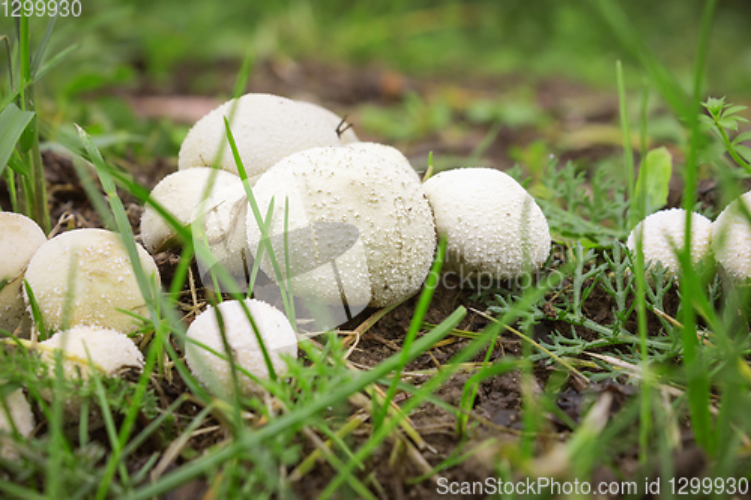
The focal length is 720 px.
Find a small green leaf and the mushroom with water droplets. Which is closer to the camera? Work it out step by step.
Small green leaf: pixel (655, 179), depth ≈ 24.2 cm
Mushroom with water droplets: pixel (488, 222), depth ≈ 19.2 cm
Comparison: 19.2 < 24.2
Closer: mushroom with water droplets
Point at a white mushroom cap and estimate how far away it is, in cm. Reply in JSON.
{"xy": [347, 225], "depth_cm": 17.9}
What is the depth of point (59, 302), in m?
0.165
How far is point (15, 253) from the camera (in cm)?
17.3
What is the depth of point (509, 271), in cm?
19.7
